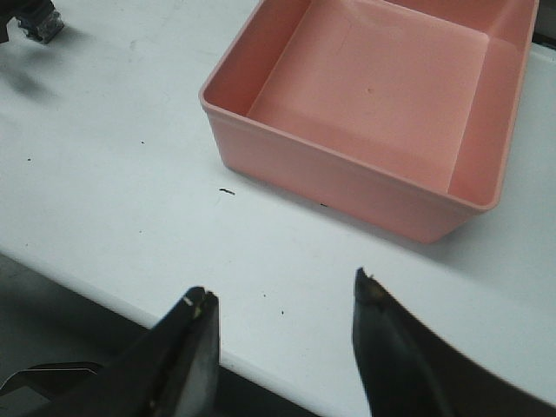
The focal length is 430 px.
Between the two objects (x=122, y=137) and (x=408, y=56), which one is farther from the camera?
(x=408, y=56)

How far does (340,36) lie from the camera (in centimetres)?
50.5

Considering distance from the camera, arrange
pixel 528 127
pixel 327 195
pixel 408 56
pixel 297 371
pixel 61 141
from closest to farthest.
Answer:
pixel 297 371 → pixel 327 195 → pixel 61 141 → pixel 528 127 → pixel 408 56

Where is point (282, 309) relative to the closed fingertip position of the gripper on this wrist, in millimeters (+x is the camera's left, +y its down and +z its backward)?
(-3, 62, -246)

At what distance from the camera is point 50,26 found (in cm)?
48.1

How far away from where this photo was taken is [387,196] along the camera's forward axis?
1.113ft

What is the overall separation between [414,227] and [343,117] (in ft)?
0.487

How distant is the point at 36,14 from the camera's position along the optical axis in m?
0.460

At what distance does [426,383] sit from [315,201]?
339mm

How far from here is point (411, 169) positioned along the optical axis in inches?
16.87

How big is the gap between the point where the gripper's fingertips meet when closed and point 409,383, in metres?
0.049

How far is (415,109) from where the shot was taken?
18.22 inches

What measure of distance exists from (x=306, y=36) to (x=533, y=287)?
1.156ft

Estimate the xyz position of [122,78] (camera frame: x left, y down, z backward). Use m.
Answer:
(0.165, -0.130, -0.467)

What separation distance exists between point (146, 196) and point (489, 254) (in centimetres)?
32.2

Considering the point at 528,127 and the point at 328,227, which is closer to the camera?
the point at 328,227

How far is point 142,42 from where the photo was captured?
0.492 meters

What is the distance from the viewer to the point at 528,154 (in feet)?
1.465

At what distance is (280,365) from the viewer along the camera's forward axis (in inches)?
13.49

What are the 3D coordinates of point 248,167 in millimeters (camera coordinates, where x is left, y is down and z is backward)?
(25, -29, -399)

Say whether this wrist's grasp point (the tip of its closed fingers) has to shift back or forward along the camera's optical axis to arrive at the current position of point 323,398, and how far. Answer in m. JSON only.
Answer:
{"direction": "forward", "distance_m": 0.217}

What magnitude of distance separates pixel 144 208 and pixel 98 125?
10.9cm

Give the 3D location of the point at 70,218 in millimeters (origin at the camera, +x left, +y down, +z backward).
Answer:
(185, 18, -390)

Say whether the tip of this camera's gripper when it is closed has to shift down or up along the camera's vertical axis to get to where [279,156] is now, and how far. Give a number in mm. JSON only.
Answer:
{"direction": "up", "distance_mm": 67}

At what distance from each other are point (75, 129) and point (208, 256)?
0.641ft

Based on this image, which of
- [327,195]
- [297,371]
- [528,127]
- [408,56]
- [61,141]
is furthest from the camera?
[408,56]
